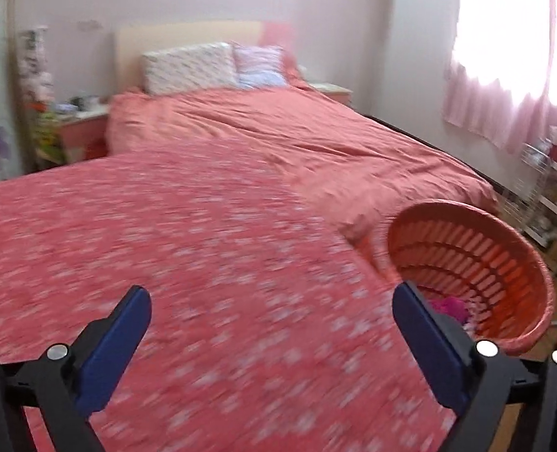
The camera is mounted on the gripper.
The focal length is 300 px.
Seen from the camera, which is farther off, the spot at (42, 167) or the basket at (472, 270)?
the spot at (42, 167)

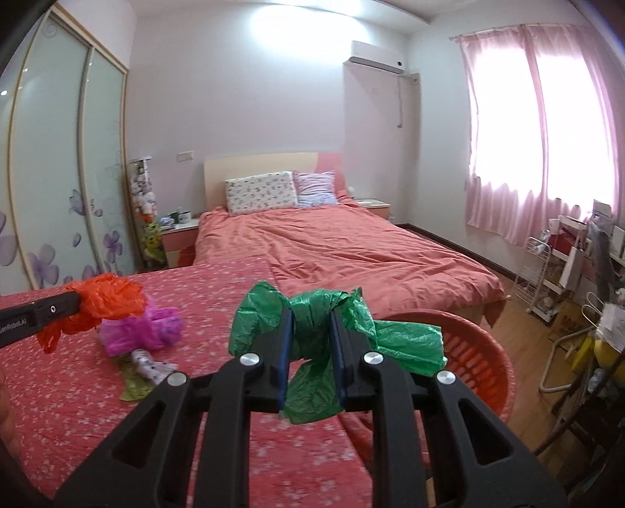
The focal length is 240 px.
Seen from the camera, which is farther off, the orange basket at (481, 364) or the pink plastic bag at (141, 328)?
the orange basket

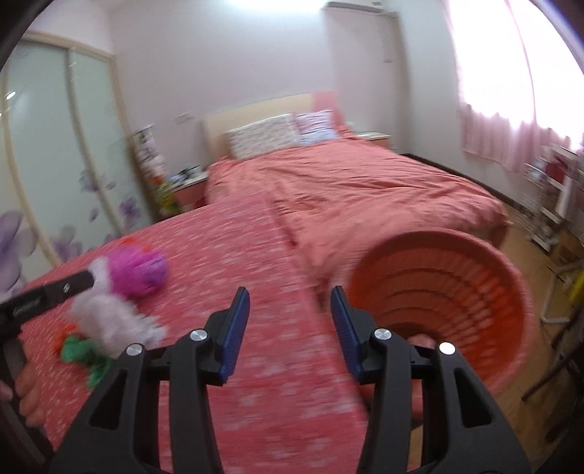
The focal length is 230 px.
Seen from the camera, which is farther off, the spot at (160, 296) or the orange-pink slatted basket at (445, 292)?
the orange-pink slatted basket at (445, 292)

